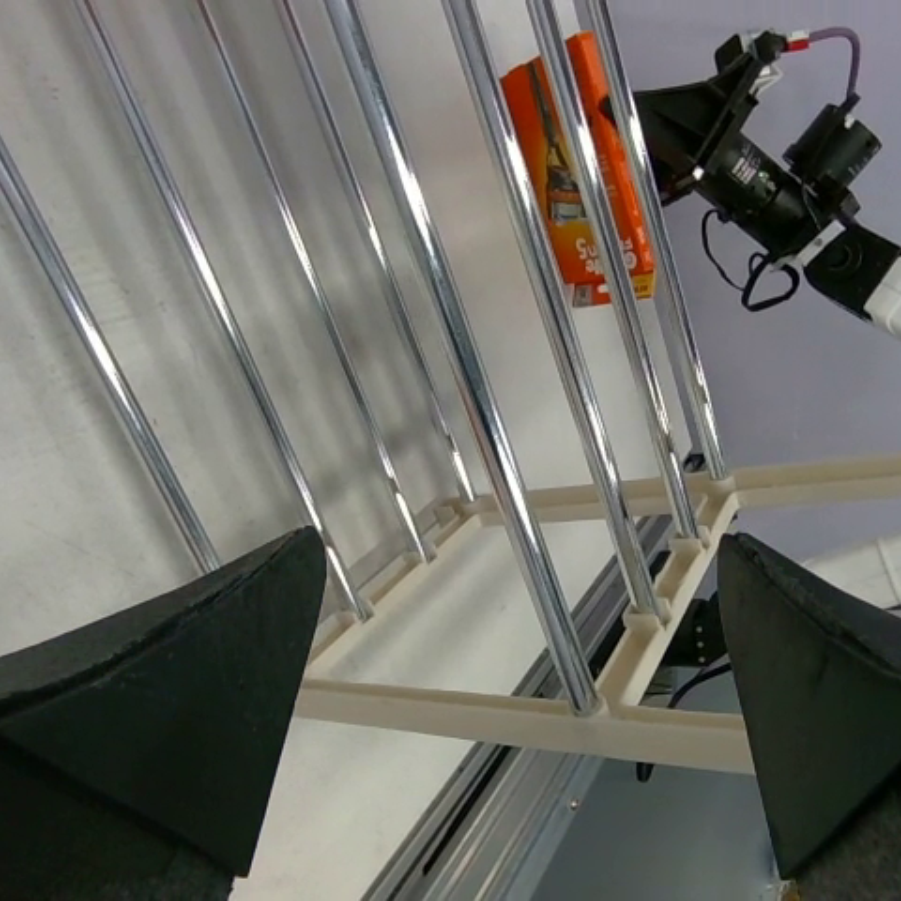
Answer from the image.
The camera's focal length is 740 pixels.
Question: In a horizontally flipped copy of this photo, which side would the shelf bar at <166, 186> be on compared with the metal rail at <599, 211>, right or left?
Answer: Right

Question: Imagine showing someone this image flipped left-to-right; which object would they see farther left, the shelf bar at <166, 186> or the metal rail at <599, 211>?
Answer: The metal rail

